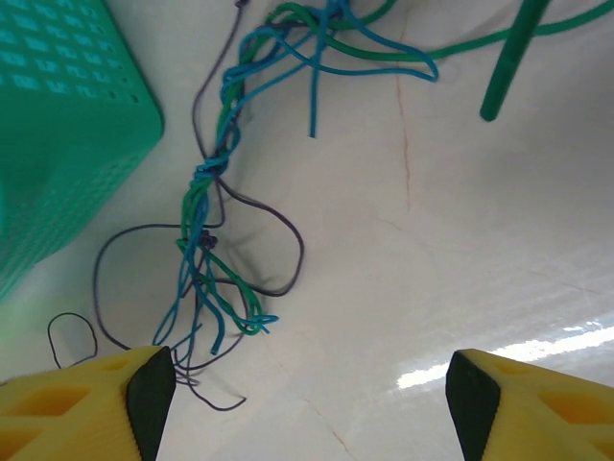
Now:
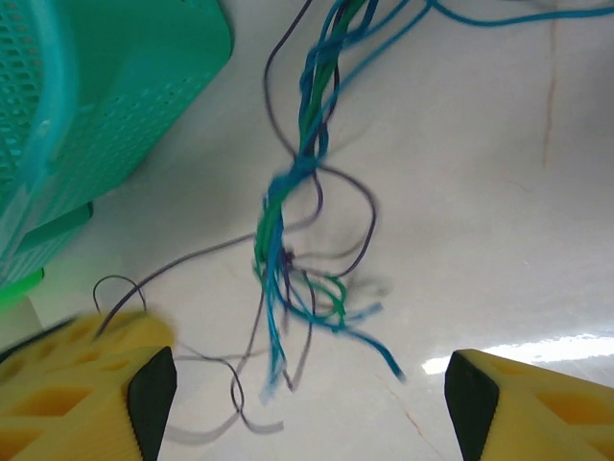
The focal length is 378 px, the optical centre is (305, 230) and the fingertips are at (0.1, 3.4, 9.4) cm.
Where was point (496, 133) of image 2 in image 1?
[369, 180]
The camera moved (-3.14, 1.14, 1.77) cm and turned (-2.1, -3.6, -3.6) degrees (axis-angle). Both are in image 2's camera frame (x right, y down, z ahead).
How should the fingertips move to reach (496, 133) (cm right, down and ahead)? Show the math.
Same point in image 1: (369, 180)
Lens distortion: small
Without the rotation = (369, 180) rotated by (2.1, 3.6, 3.6) degrees = (398, 170)
Shift in x = 398 - 496 = -98 px
Pixels from centre = 398 - 305 = 93 px
Depth = (focal length * move right - pixels from centre * move ahead) / shift = (378 * (-3.14) - 93 * 1.77) / (-98) = (-1186.92 - 164.61) / (-98) = -1351.53 / (-98) = 13.8 cm
Right of the camera = (x - centre x) * depth / focal length = (496 - 305) * 13.8 / 378 = 7.0 cm
Down from the camera = (y - centre y) * depth / focal length = (133 - 230) * 13.8 / 378 = -3.5 cm
From the fingertips = (right, down, depth) - fingertips = (7.0, -3.5, 13.8) - (0.1, 3.4, 9.4) = (6.9, -6.9, 4.4) cm
Would the fingertips close on that exact spot? no
